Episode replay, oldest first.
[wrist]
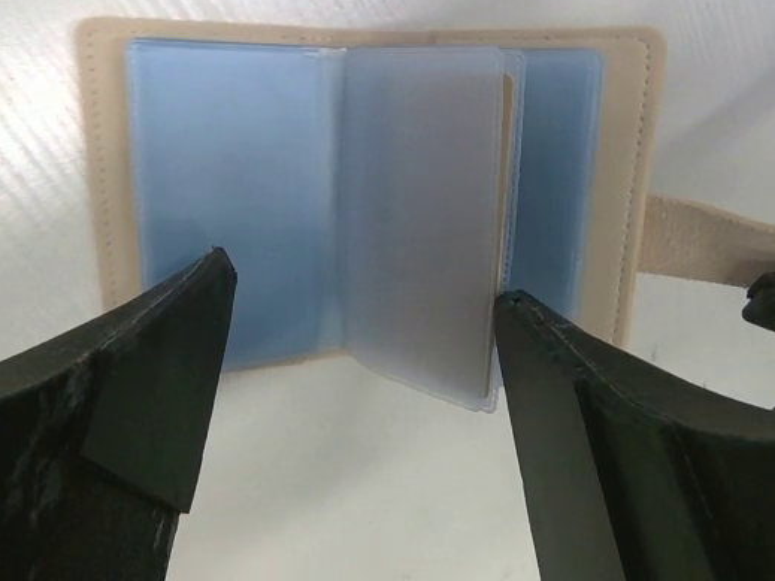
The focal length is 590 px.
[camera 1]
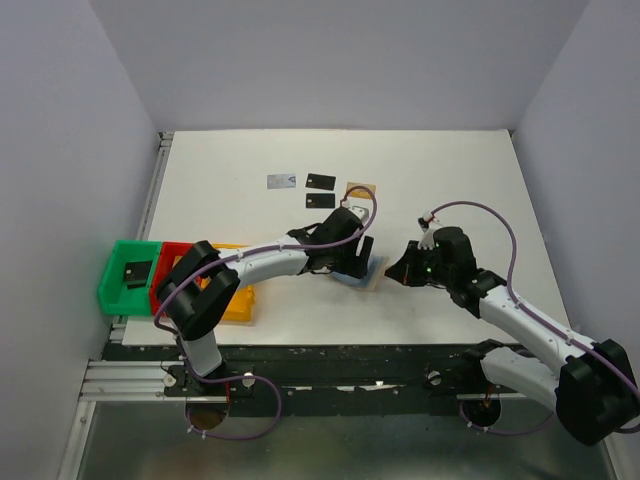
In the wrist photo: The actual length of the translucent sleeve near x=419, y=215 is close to 0.09 m.
